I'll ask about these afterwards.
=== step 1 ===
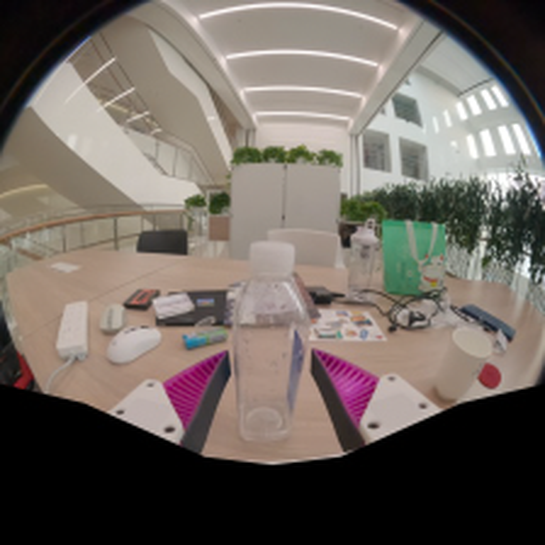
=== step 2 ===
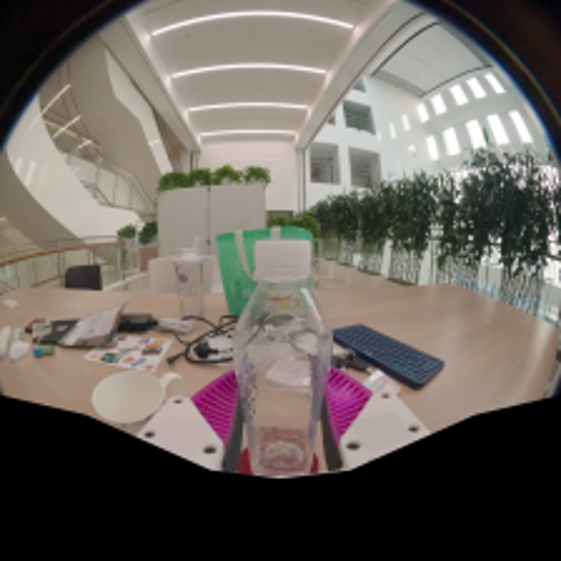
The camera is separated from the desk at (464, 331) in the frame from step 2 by 45.2 cm.
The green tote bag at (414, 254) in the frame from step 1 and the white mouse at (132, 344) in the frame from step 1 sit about 79.3 cm from each other.
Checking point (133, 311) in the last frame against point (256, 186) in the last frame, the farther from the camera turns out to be point (256, 186) in the last frame.
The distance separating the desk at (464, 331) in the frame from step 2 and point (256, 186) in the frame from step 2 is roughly 293.4 cm.
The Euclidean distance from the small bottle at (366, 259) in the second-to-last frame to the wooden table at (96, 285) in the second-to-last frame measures 94.1 cm.
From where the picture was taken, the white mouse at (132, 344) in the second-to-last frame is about 28.1 cm away.
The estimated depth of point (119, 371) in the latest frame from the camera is 30.3 cm.
